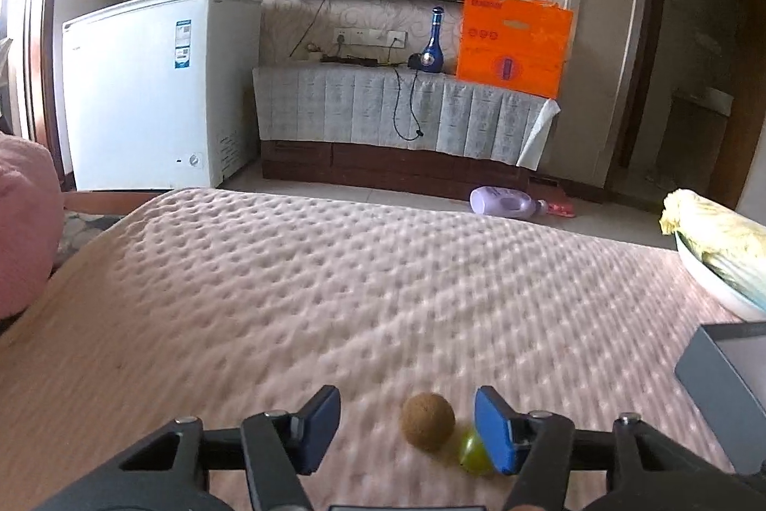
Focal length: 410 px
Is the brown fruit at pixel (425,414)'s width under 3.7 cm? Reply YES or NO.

YES

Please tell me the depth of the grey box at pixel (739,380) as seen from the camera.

17.4 cm

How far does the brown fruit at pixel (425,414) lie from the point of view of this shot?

17.4 cm

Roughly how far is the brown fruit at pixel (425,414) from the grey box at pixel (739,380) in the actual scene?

18.6 cm

